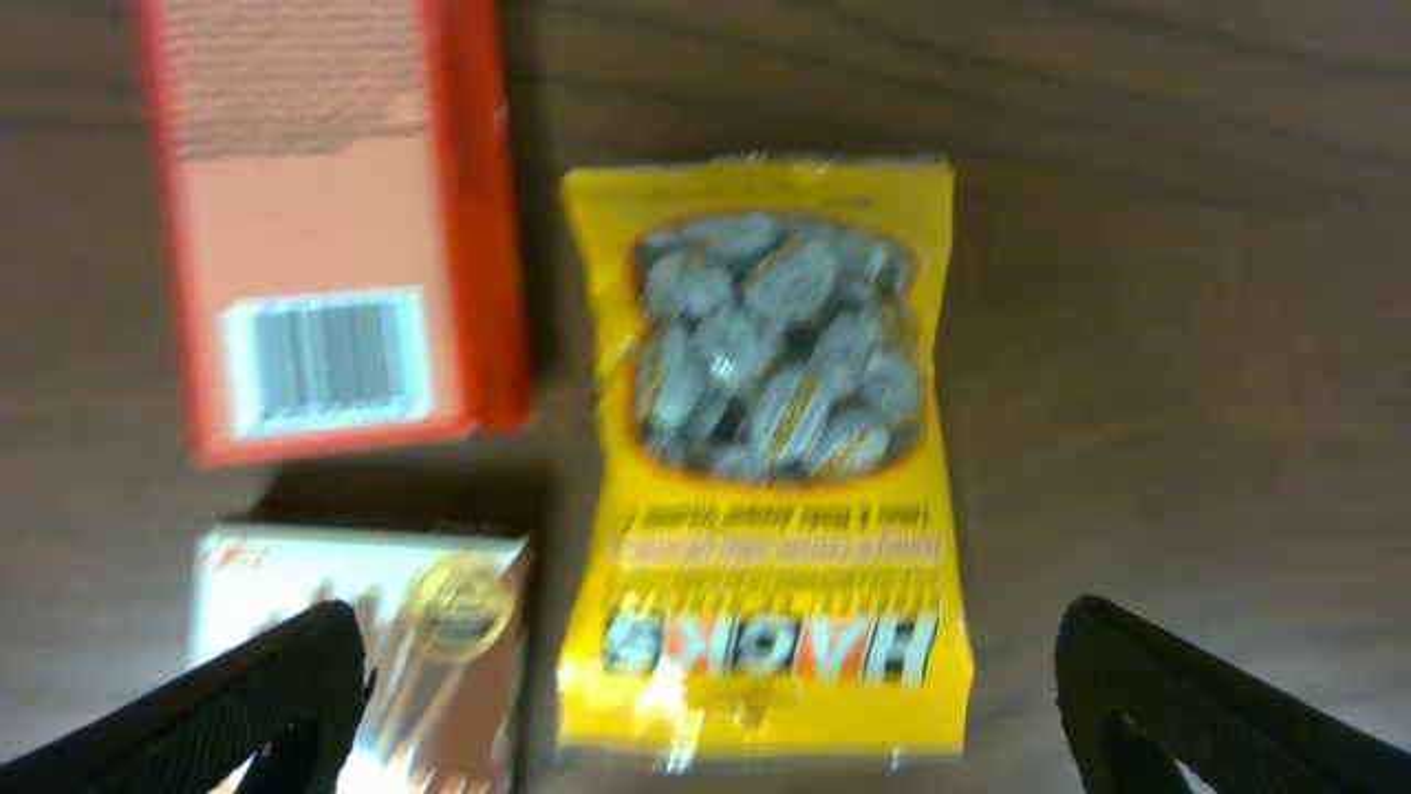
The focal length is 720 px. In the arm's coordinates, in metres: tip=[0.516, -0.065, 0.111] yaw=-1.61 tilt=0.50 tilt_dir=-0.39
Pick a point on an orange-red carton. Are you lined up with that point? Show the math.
Orange-red carton: pixel (331, 221)
Going straight down, the gripper lands at: (635, 543)
Error right in the picture ≈ -0.070 m
Error up in the picture ≈ 0.074 m
Picture right, in the arm's axes = (cos(yaw), sin(yaw)) = (cos(-1.61), sin(-1.61)) = (-0.039, -0.999)
Picture up, in the arm's axes = (-sin(yaw), cos(yaw)) = (0.999, -0.039)
Move = error right · picture right + error up · picture up = -0.070 · (-0.039, -0.999) + 0.074 · (0.999, -0.039) = (0.077, 0.067) m
Target = tip + move = (0.516, -0.065) + (0.077, 0.067) = (0.593, 0.002) m
Distance to move = √(0.077² + 0.067²) = 0.102 m
Lined up (within 0.02 m)? 0.102 ≥ 0.02, so no
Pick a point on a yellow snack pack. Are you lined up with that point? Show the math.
Yellow snack pack: pixel (759, 442)
Going straight down, the gripper lands at: (635, 543)
Error right in the picture ≈ 0.031 m
Error up in the picture ≈ 0.026 m
Picture right, in the arm's axes = (cos(yaw), sin(yaw)) = (cos(-1.61), sin(-1.61)) = (-0.039, -0.999)
Picture up, in the arm's axes = (-sin(yaw), cos(yaw)) = (0.999, -0.039)
Move = error right · picture right + error up · picture up = 0.031 · (-0.039, -0.999) + 0.026 · (0.999, -0.039) = (0.025, -0.032) m
Target = tip + move = (0.516, -0.065) + (0.025, -0.032) = (0.541, -0.097) m
Distance to move = √(0.025² + (-0.032)²) = 0.041 m
Lined up (within 0.02 m)? 0.041 ≥ 0.02, so no
